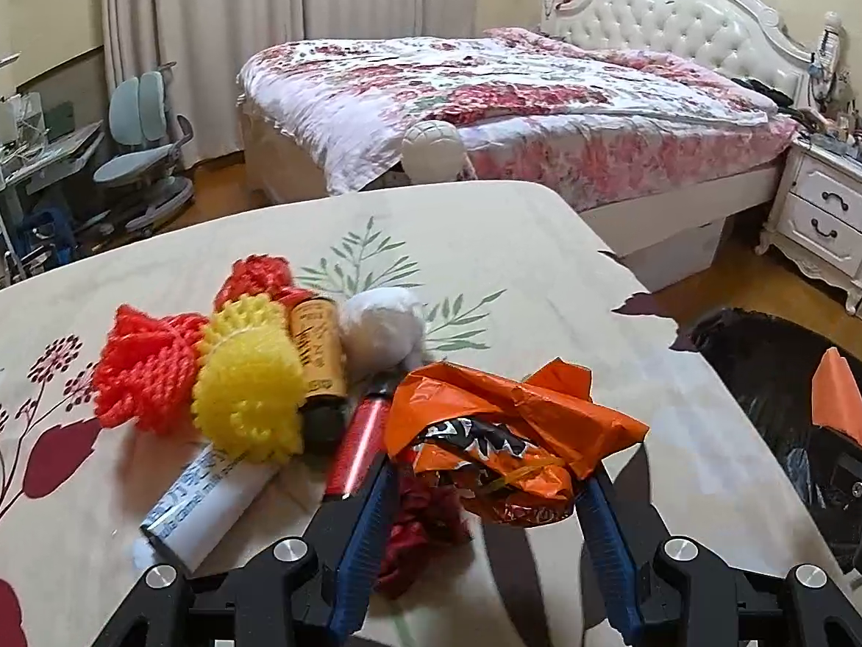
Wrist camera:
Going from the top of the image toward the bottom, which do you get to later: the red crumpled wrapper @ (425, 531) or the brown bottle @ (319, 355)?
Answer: The red crumpled wrapper.
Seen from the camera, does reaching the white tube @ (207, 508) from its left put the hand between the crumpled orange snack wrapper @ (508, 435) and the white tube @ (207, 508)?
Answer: No.
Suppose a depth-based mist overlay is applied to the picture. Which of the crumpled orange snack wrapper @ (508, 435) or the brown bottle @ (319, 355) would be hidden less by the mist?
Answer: The crumpled orange snack wrapper.
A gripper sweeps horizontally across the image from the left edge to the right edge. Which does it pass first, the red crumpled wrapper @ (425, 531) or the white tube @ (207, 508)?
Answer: The white tube.
